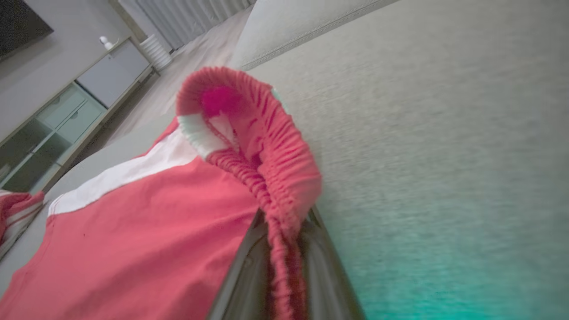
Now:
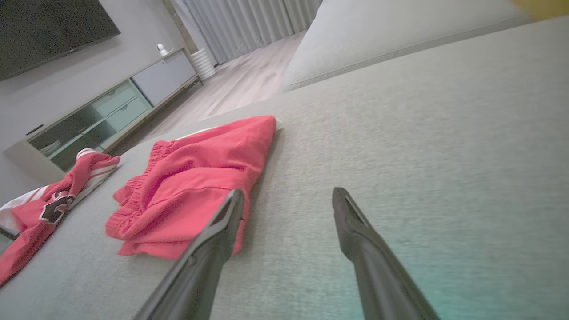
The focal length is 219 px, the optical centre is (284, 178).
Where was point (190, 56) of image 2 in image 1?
[139, 45]
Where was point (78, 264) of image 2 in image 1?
out of view
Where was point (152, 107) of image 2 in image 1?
[106, 110]
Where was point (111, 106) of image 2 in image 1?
[59, 115]
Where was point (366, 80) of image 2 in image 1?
[319, 56]
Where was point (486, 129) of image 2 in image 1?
[508, 129]
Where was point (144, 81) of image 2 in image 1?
[91, 82]
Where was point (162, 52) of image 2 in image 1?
[107, 46]
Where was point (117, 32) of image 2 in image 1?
[50, 30]
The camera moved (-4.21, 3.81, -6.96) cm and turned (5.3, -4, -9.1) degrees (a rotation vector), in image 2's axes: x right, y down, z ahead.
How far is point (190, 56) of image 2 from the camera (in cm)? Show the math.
Match in image 1: (139, 45)
Lens distortion: small
With the camera's turn undone = (139, 45) rotated by (-5.3, 4, 9.1) degrees = (186, 58)
Disparity in x = 186 - 190 = -4 px, too small to triangulate
Estimated depth ≈ 272.8 cm
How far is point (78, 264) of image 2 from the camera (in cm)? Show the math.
Match in image 1: out of view, so can't triangulate
Estimated depth ≈ 24.7 cm
